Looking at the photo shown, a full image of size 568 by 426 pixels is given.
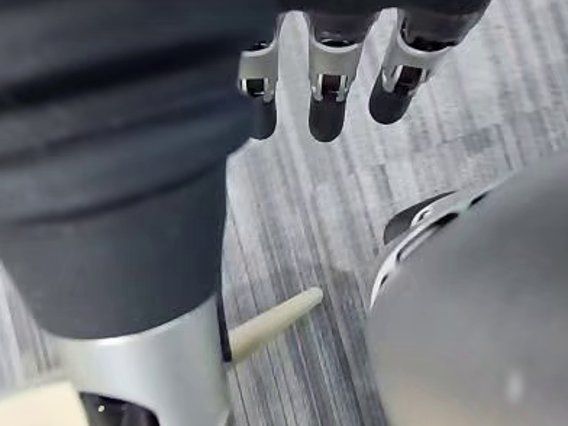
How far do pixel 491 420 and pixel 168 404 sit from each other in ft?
0.285

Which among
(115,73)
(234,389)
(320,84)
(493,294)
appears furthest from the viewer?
(234,389)

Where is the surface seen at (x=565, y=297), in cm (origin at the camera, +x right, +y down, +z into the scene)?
(6.3, 1.9, 10.1)

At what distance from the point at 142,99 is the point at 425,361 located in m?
0.120

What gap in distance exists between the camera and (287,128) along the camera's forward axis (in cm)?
63.6

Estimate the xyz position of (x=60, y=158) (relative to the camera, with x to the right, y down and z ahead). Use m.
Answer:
(-0.025, -0.006, 0.047)

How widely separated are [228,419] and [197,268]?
0.029 meters

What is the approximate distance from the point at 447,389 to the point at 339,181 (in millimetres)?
495

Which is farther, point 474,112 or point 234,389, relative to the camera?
point 234,389

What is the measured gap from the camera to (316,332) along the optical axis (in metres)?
0.611

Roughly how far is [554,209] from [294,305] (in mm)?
399

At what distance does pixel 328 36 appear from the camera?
141mm

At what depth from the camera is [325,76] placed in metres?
0.172

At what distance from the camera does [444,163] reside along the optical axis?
1.885 feet

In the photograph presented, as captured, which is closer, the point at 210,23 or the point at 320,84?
the point at 210,23

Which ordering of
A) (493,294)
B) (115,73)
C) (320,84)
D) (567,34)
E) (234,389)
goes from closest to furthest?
1. (115,73)
2. (493,294)
3. (320,84)
4. (567,34)
5. (234,389)

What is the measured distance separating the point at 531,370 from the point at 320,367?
0.538 m

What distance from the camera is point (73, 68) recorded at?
45 mm

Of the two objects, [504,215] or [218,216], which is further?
[504,215]

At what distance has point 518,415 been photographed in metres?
0.102

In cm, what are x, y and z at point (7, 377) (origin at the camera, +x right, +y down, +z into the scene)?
(-52.2, 31.1, 78.2)

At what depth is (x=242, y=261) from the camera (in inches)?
25.49

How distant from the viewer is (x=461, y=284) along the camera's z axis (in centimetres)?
13.1
